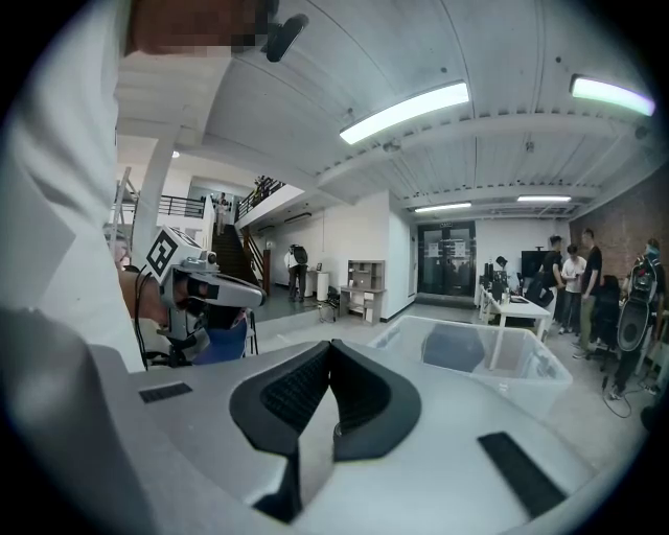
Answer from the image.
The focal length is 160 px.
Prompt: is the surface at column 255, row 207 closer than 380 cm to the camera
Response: No.

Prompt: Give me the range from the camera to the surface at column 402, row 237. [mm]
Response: 3821 mm.

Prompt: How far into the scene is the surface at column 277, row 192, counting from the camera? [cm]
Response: 374.7 cm.

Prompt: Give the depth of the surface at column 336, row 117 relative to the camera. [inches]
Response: 57.6 in.

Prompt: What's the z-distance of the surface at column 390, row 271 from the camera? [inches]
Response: 128.5 in.

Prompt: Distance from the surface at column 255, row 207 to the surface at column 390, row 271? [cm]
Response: 461.4 cm.

